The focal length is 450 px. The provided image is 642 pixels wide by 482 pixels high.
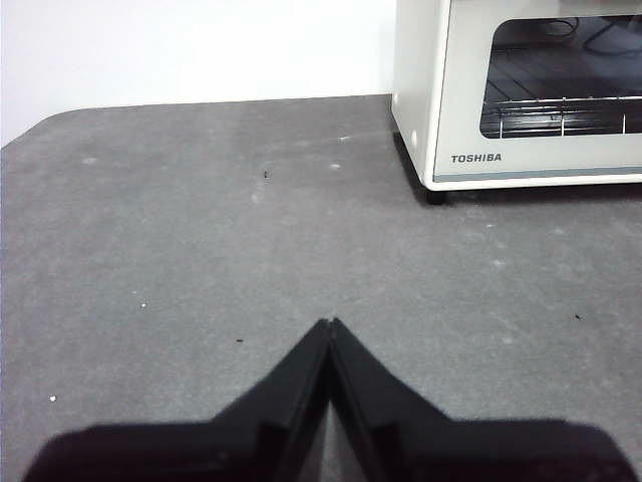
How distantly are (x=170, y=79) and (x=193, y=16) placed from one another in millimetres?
98

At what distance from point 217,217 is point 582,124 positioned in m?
0.320

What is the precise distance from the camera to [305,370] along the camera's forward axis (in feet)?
0.320

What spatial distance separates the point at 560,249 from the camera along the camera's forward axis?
36.1 centimetres

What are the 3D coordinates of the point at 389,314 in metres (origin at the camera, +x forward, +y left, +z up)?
(0.307, -0.041, -0.049)

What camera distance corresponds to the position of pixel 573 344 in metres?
0.279

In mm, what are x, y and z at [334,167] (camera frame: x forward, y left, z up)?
(503, -7, 82)

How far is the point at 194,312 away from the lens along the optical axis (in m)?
0.316

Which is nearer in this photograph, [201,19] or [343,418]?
[343,418]

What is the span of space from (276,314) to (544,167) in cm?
25.8

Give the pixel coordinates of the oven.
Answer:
(522, 91)

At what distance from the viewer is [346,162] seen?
0.514 metres

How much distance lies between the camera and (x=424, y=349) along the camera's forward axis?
0.280 m

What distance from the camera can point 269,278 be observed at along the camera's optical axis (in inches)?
13.55

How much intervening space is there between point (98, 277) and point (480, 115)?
0.324m

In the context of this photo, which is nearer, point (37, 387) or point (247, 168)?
point (37, 387)

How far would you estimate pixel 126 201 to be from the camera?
452 mm
